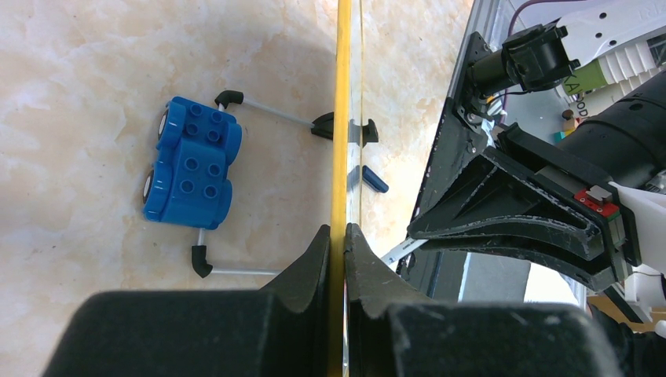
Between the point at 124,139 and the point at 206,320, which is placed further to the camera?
the point at 124,139

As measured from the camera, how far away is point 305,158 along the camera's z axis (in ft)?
1.125

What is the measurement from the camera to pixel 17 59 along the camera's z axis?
0.213m

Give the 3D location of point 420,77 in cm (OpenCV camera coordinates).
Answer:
(11.9, -16.2, 49.3)

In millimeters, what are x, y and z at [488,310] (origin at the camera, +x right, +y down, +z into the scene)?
(16, 13, 37)

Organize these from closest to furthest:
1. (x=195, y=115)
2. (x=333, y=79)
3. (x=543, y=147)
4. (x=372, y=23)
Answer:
(x=543, y=147) < (x=195, y=115) < (x=333, y=79) < (x=372, y=23)

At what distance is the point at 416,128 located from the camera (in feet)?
1.533

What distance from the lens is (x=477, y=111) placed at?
0.557 meters

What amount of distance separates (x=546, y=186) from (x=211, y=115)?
24.0cm

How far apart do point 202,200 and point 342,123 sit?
14.0 cm

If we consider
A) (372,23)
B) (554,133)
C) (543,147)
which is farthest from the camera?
(554,133)

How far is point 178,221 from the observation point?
239mm

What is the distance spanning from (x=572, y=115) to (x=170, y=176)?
0.954m

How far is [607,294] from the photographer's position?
0.845 m

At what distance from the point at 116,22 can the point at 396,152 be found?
311 millimetres

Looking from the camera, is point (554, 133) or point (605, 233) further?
point (554, 133)

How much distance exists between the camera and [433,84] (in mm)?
513

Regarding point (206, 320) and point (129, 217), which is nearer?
point (206, 320)

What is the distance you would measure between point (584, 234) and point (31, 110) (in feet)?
1.090

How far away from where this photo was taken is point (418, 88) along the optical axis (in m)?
0.485

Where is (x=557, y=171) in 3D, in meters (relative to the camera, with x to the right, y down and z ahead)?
(0.127, -0.010, 0.196)

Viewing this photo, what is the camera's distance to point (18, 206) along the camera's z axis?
0.203 meters

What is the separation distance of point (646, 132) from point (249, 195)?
0.279 metres
